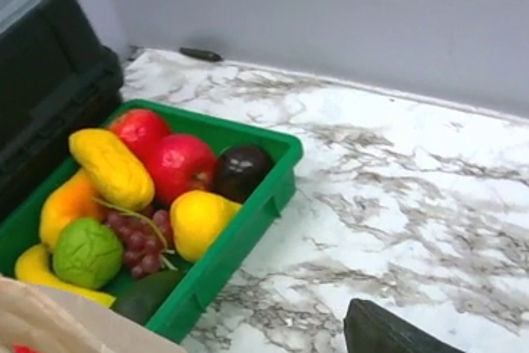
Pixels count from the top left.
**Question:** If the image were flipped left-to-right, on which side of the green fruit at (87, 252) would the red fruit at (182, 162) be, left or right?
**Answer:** left

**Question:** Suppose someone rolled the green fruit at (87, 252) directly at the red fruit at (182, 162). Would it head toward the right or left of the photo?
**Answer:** right

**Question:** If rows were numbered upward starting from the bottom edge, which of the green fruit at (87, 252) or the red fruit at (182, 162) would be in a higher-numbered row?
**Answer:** the red fruit

